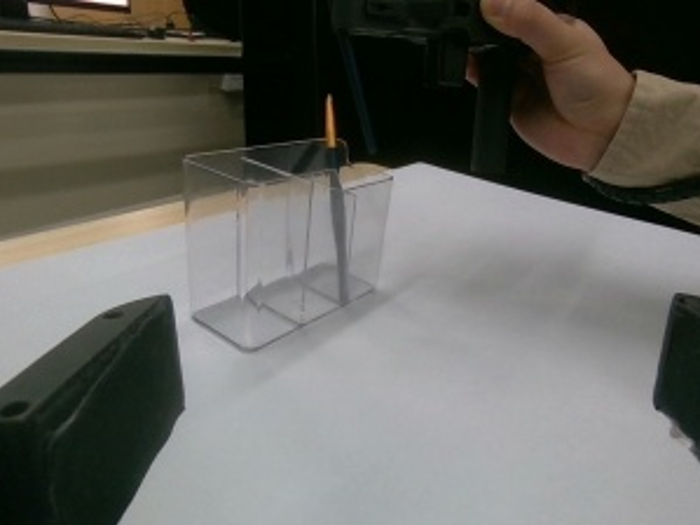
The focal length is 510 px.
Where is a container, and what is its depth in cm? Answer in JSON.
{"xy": [268, 251], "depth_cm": 27.1}
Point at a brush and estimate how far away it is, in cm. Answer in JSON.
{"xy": [335, 216], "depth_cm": 30.5}
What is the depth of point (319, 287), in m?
0.32
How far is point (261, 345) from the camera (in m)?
0.29
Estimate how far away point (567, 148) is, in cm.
33.7
